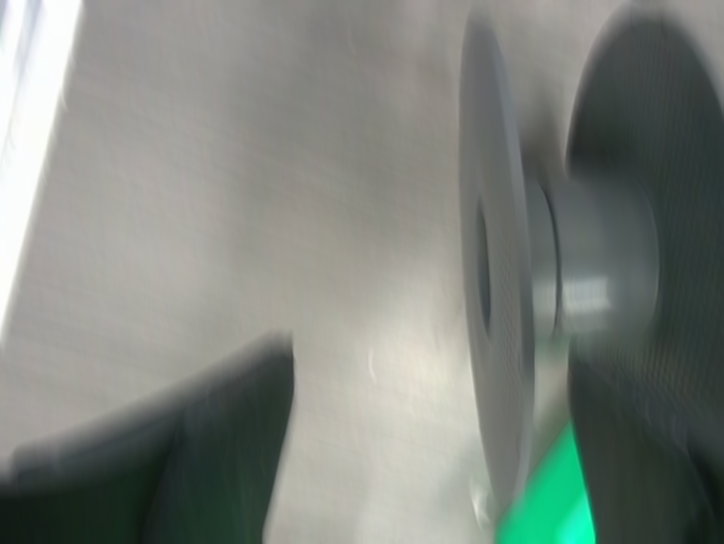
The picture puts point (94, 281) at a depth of 37.0 centimeters.
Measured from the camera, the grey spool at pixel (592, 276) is 19.5 centimeters away.
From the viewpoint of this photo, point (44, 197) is 36.4 centimeters away.
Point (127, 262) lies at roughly 36.6 centimeters from the camera.
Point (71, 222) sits 36.5 centimeters from the camera.
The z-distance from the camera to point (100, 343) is 37.7 centimeters.
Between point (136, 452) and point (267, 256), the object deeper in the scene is point (267, 256).
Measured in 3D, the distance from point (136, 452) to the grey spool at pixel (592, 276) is 16.2 centimeters.
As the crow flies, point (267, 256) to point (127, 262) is 8.4 centimeters.
